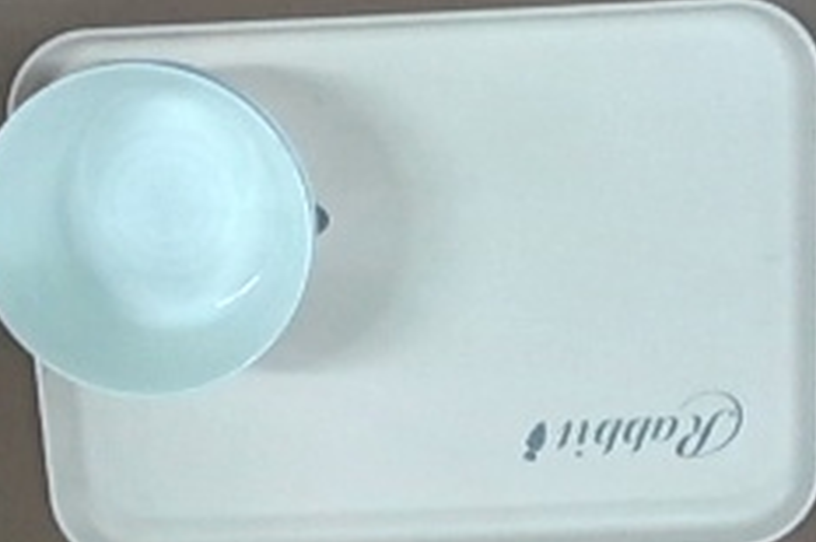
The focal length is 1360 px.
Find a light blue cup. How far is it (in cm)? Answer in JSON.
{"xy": [141, 215], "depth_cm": 51.2}
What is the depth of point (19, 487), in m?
0.550
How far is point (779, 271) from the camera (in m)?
0.524
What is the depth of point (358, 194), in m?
0.523
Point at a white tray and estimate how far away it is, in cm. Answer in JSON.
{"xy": [548, 354], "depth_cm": 53.3}
